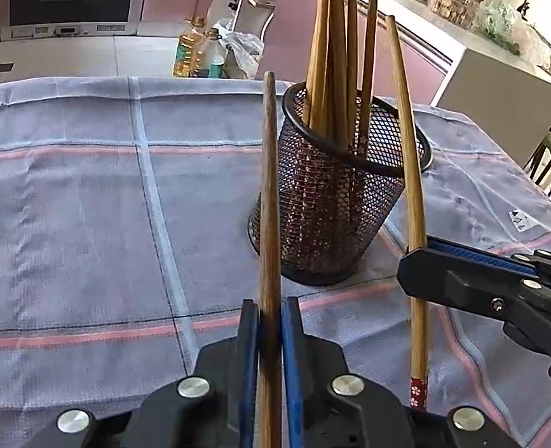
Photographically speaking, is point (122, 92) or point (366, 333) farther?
point (122, 92)

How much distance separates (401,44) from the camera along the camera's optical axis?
2.502ft

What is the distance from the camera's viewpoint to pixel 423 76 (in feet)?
2.385

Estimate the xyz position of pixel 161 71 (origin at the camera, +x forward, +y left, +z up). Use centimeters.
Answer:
(185.4, 58.6, 78.3)

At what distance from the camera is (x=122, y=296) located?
19.6cm

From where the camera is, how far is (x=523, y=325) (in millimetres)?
102

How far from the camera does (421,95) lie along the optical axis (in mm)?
738

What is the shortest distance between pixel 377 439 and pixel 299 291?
0.171 m

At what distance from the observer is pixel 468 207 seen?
1.159ft

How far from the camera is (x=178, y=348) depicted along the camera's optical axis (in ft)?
0.611

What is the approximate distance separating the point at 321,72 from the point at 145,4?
227.8 cm

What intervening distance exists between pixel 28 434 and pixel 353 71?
0.262m

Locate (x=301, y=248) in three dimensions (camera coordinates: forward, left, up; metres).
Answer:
(0.226, -0.015, -0.014)

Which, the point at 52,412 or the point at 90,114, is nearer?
the point at 52,412

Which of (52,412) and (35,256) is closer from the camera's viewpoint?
(52,412)

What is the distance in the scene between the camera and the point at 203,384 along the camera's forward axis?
0.080 metres

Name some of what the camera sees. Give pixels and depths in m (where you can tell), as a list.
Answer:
- plain brown chopstick (267, 194)
- cloth-covered counter (10, 207): 0.206 m

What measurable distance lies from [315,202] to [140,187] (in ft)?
0.409
